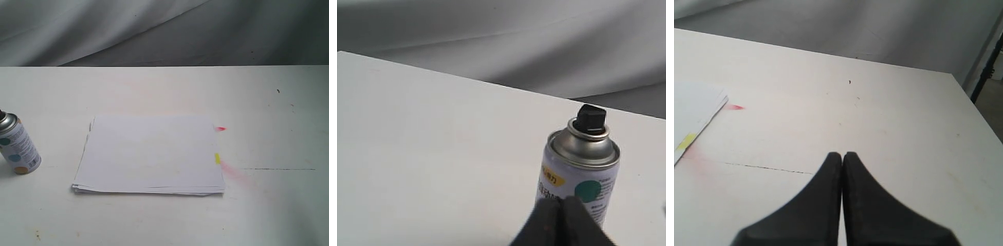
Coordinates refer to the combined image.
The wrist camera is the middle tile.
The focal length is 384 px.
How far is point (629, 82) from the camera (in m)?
0.97
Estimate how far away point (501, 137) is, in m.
0.55
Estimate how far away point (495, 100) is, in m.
0.65
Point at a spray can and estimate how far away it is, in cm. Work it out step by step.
Location: (581, 173)
Edge pixels: (544, 151), (618, 172)
Apparent size = sqrt((618 - 544)^2 + (172 - 151)^2) = 77 px
True size ≈ 5.7 cm
Distance from the camera = focal length * true size / apparent size = 384 * 5.7 / 77 = 28.4 cm
